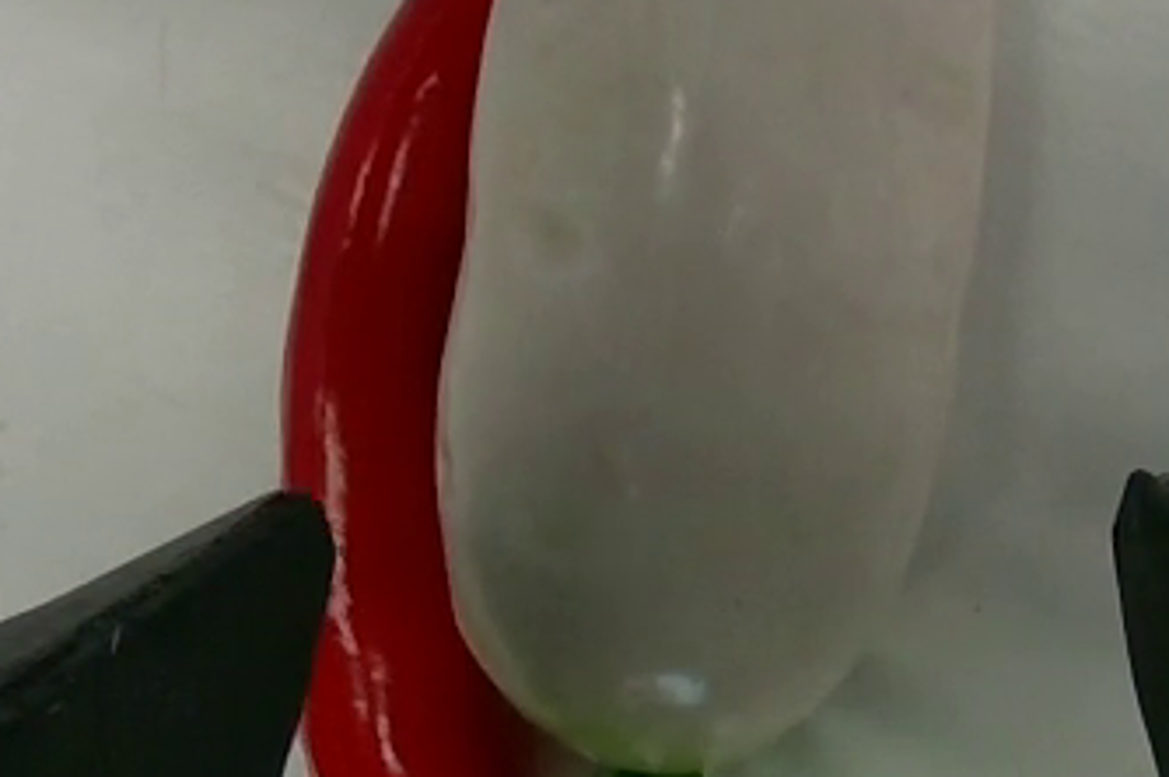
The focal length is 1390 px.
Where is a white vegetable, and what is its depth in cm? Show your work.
Location: (740, 33)
Opposite edges: (475, 180), (972, 242)
Apparent size = sqrt((972 - 475)^2 + (242 - 180)^2) = 501 px
Real size ≈ 5.5 cm
Distance = focal length * real size / apparent size = 1390 * 5.5 / 501 = 15.3 cm
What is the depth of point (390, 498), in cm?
18.2
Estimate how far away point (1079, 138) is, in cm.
17.2
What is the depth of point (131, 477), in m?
0.22
